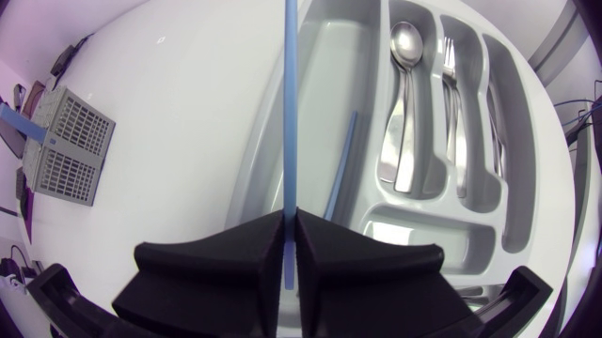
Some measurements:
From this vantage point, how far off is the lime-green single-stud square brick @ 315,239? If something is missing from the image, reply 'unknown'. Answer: unknown
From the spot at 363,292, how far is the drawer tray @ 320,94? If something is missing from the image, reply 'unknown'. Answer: ~197 mm
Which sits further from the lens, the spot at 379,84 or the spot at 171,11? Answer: The spot at 171,11
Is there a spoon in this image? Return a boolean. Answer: True
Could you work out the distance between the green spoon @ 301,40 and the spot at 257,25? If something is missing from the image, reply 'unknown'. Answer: unknown
